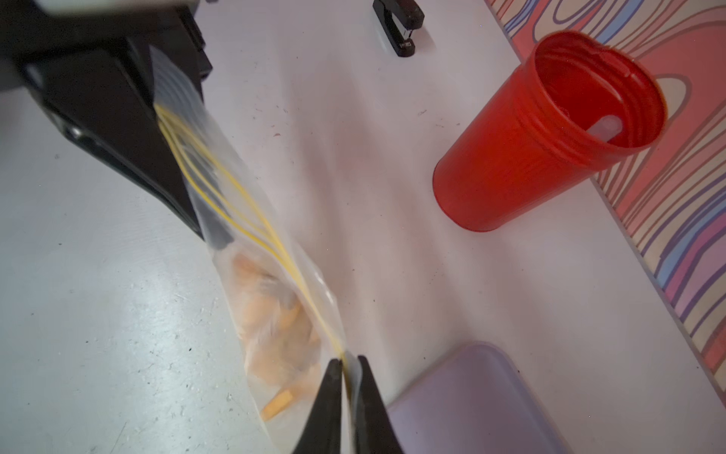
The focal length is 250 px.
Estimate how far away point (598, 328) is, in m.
0.305
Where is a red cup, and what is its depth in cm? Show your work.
Location: (525, 152)
Edges: (511, 75), (570, 187)
Span in pixels = sqrt((570 - 511)^2 + (187 - 75)^2) = 127 px
Real span: about 9.7 cm
Distance = focal length * real span / span in pixels = 250 * 9.7 / 127 = 19.1 cm
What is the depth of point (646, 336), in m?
0.315
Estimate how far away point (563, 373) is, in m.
0.279
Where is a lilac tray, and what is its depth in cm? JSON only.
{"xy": [470, 409], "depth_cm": 25.0}
